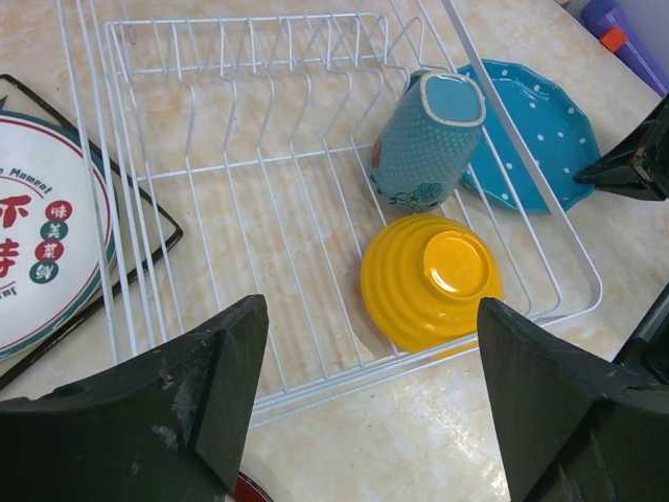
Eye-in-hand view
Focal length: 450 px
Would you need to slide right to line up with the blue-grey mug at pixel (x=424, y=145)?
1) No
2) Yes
2
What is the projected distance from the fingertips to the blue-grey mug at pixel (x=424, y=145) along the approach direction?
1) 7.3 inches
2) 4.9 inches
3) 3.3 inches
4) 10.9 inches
1
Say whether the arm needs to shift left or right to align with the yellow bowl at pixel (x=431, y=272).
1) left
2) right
2
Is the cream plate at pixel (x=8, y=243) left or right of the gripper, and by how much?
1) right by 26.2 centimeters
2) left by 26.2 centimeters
2
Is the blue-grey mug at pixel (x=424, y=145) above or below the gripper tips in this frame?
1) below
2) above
2
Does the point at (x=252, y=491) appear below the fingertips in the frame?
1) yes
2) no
1
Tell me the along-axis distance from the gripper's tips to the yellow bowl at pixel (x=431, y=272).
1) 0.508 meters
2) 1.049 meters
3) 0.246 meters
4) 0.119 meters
4
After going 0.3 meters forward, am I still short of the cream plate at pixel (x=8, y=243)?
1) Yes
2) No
2
